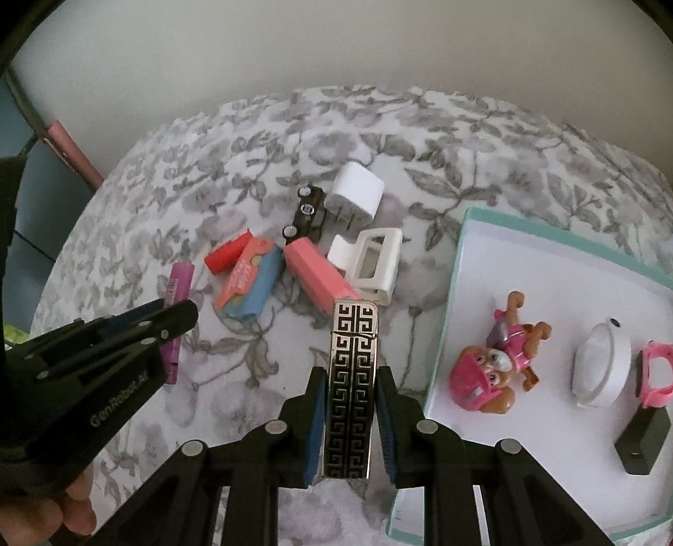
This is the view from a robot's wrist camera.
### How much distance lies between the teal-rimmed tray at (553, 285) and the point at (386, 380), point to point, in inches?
6.7 in.

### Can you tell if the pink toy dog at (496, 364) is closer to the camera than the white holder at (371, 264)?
Yes.

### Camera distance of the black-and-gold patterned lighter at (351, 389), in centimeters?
10.6 cm.

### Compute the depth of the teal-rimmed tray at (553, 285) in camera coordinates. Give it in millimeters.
170 mm.

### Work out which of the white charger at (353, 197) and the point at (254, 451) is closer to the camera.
The point at (254, 451).

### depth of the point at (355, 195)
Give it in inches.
8.5 in.

